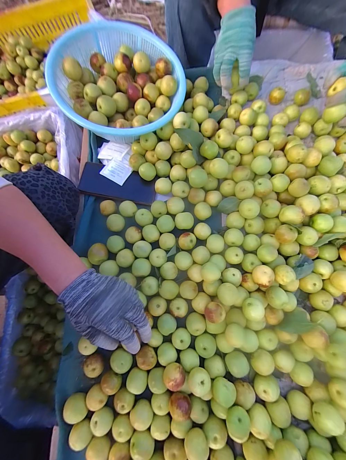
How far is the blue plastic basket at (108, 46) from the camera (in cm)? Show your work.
Endpoints: (45, 81), (186, 81)
Physical size ≈ 29.8 cm
Apparent size = 186 - 45 = 141 px
Focal length ≈ 200 px
Depth = focal length × physical size / apparent size = 200 × 29.8 / 141 = 42.3 cm
